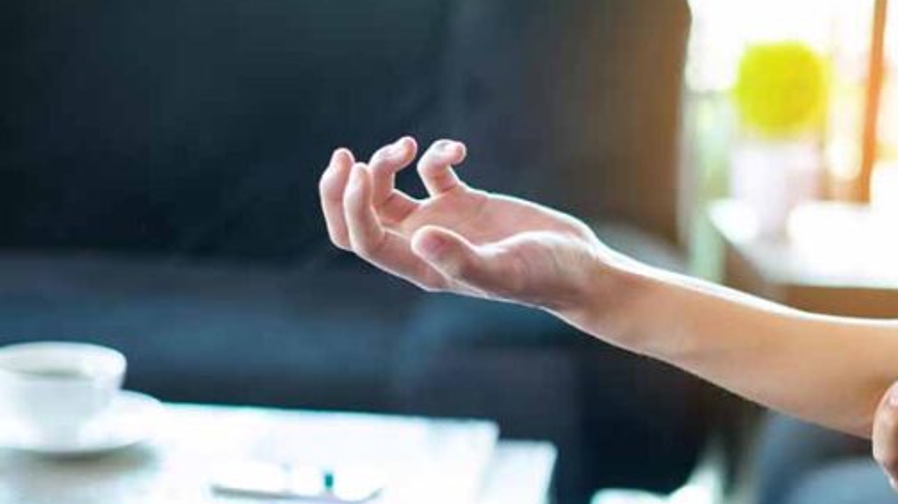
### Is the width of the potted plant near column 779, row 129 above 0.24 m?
No

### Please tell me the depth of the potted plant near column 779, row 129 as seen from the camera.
Roughly 3.21 m

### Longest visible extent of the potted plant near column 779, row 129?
Roughly 0.29 m

